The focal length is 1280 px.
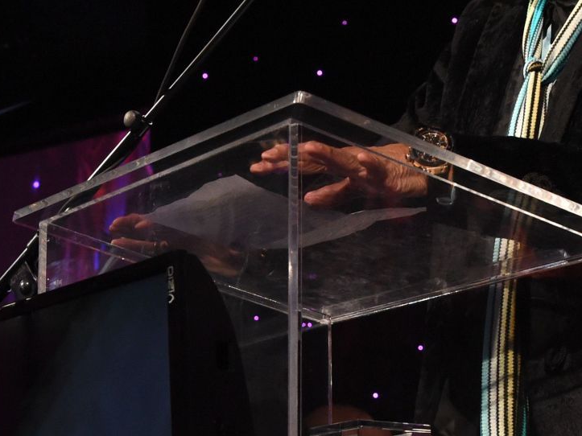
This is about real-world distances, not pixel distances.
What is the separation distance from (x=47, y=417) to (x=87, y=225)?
0.28 metres

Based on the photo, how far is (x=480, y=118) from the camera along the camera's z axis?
64.1 inches

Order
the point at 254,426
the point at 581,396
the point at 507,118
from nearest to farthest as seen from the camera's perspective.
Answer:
the point at 254,426 → the point at 581,396 → the point at 507,118

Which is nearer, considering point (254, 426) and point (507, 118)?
point (254, 426)

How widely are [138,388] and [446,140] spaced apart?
1.18 ft

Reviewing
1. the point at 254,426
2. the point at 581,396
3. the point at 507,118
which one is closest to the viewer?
the point at 254,426

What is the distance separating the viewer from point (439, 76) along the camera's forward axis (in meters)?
1.82

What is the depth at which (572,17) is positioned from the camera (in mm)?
1516

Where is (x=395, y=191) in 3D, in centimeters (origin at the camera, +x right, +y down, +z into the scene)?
(9, -2, 110)

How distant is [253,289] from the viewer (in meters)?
1.12

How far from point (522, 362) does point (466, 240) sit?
0.14m

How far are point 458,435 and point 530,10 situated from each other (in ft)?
2.13

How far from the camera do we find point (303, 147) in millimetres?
1014

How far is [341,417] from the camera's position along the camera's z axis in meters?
1.16

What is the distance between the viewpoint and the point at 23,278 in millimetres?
1492

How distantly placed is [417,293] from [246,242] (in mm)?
221

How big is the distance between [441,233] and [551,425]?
227 millimetres

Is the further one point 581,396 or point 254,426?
point 581,396

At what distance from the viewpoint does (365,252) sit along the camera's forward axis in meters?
1.16

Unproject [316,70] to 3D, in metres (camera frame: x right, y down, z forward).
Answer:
(0.10, -0.57, 4.94)

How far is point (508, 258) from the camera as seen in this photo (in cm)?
123

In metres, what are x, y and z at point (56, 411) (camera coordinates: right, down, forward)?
(-0.20, 0.16, 1.09)
